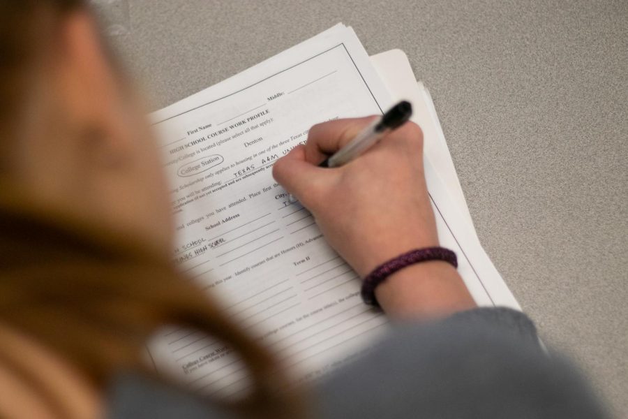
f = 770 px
**Question:** What's the range from the camera to the purple beaded bracelet seen at (x=401, y=265)?
**Answer:** The depth is 0.482 metres.

**Question:** What's the minimum gripper opening that fits around the white paper seen at (x=273, y=226)?
**Answer:** Best guess: 0.220 metres.

**Question:** Not the length, the width: how wide is the black pen seen at (x=370, y=135)?
**Answer:** That'd be about 0.012 metres.

**Question:** Depth estimate for the white paper seen at (x=273, y=226), please.
**Answer:** About 0.539 metres from the camera.

